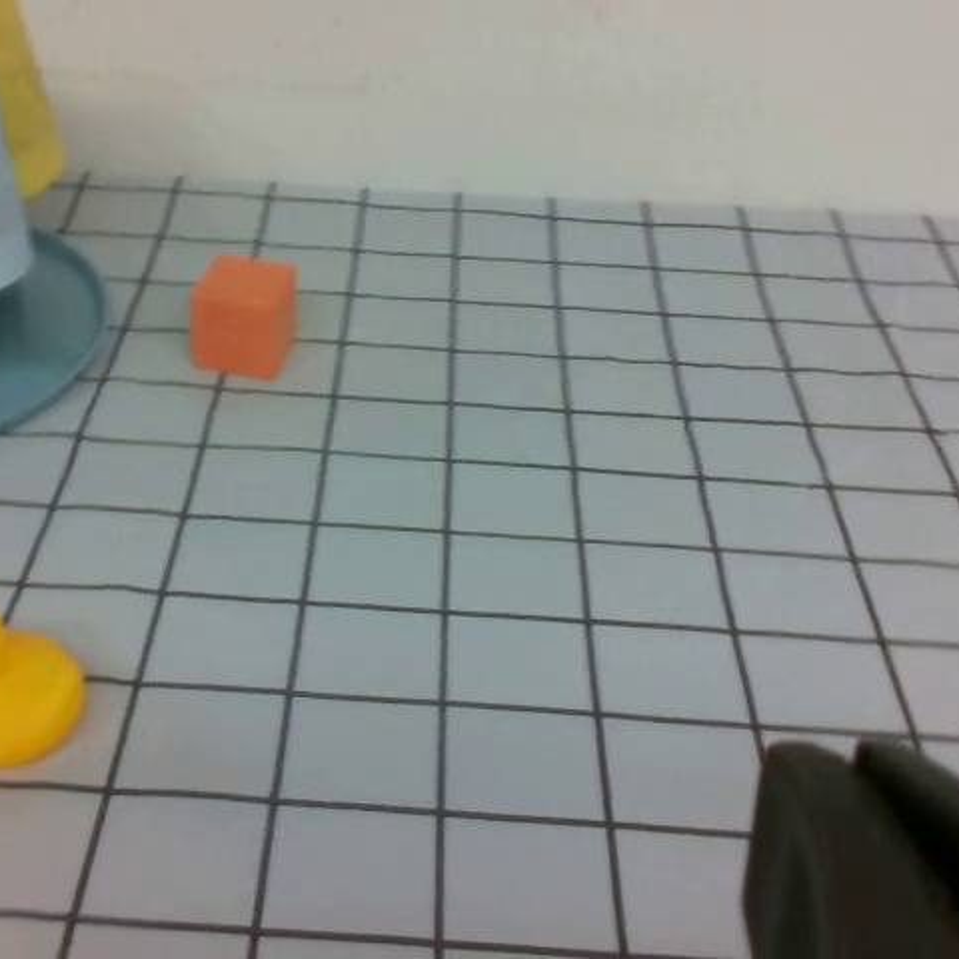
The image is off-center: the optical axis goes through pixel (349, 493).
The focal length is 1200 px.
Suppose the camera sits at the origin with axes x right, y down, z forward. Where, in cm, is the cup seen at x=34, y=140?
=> (-12.2, -13.6, 46.8)
